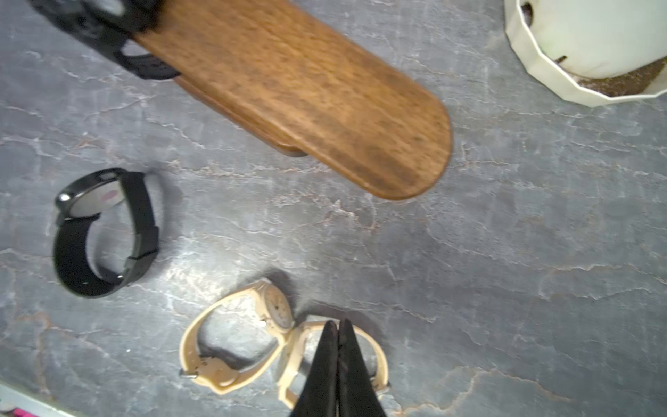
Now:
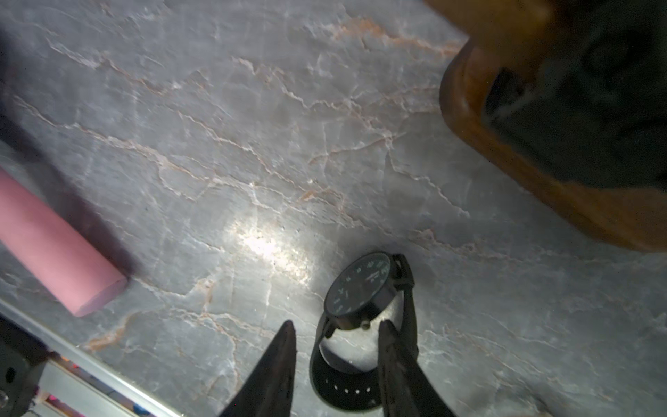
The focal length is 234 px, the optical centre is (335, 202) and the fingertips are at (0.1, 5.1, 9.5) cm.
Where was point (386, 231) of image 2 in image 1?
[144, 164]
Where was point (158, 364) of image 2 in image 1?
out of view
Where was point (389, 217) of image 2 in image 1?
[146, 154]
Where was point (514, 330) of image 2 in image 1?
[243, 225]
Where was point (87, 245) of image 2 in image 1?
out of view
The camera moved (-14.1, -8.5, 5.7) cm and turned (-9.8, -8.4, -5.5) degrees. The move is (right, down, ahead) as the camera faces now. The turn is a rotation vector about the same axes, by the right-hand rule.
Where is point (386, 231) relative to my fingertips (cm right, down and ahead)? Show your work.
Match in image 1: (144, 164)
Lens distortion: small
With the camera's turn undone = (144, 164) rotated by (9.8, 8.4, 5.5) degrees = (194, 111)
Shift in x = 194 - 386 = -192 px
Pixels from centre = 194 - 335 = -141 px
Depth = (focal length × move right - pixels from centre × move ahead) / shift = (234 × (-14.1) - (-141) × 5.7) / (-192) = (-3299.4 - (-803.7)) / (-192) = -2495.7 / (-192) = 13.0 cm
Right of the camera = (x - centre x) × depth / focal length = (386 - 335) × 13.0 / 234 = 2.8 cm
Down from the camera = (y - centre y) × depth / focal length = (231 - 202) × 13.0 / 234 = 1.6 cm
From the fingertips = (right, down, depth) - fingertips = (2.8, 1.6, 13.0) - (0.1, 5.1, 9.5) = (2.7, -3.5, 3.5) cm
If I closed now, would that point be between the fingertips? no
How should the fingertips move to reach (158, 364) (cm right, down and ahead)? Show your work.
Match in image 1: out of view, so can't triangulate
Estimated depth ≈ 14.9 cm
Right of the camera ≈ -11.3 cm
Down from the camera ≈ 9.6 cm
From the fingertips = (right, down, depth) - fingertips = (-11.3, 9.6, 14.9) - (0.1, 5.1, 9.5) = (-11.4, 4.5, 5.4) cm
If I closed now, would that point be between the fingertips? no
